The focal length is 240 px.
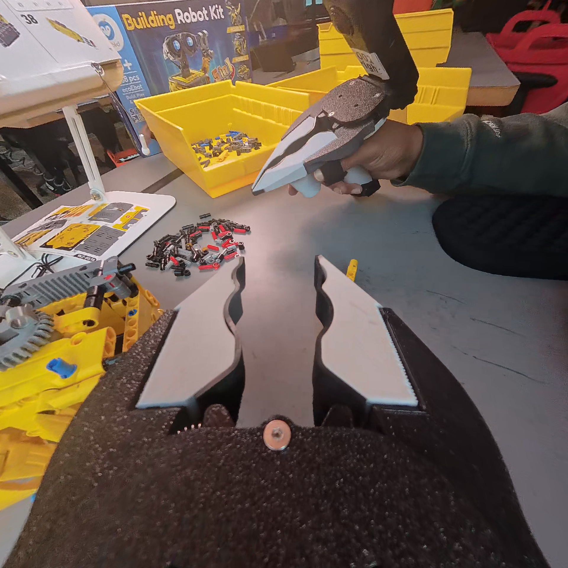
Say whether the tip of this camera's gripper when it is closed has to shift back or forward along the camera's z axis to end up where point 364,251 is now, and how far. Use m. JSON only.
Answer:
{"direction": "forward", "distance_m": 0.120}

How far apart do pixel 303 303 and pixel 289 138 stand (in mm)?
183

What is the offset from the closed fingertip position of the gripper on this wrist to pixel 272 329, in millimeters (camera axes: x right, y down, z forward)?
(-10, 55, 63)

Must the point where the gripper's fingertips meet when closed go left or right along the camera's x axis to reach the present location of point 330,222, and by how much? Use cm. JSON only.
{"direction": "right", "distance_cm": 6.2}

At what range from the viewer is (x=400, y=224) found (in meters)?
0.30

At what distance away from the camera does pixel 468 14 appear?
4.695 feet

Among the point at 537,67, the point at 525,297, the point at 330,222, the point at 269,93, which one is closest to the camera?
the point at 525,297

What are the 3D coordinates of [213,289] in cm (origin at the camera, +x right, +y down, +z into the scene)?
(-3.1, 0.2, 10.5)

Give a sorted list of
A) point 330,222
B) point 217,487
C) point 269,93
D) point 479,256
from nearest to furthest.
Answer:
point 217,487, point 479,256, point 330,222, point 269,93

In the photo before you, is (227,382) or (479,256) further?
(479,256)

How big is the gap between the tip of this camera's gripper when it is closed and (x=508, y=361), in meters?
0.18

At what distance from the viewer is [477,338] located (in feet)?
0.63

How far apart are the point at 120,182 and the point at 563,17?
16.179 feet

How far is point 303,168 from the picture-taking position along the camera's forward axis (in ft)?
0.79

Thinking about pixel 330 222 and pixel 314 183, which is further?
pixel 330 222

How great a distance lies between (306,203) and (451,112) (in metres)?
0.33

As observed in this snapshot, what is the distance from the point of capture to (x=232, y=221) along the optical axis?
1.076 ft

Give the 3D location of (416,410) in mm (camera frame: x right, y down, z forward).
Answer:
(34, 33, 61)

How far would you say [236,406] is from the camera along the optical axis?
6.60 inches

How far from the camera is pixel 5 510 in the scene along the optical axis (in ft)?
0.47

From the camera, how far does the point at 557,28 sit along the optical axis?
696mm

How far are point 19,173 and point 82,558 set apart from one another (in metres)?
3.11

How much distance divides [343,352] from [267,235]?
9.87 inches

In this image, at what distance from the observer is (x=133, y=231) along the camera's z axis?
33.5 cm

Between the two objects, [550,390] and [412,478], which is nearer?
[412,478]

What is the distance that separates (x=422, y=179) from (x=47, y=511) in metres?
0.36

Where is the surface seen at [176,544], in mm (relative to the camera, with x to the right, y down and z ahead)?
(-17, 42, 38)
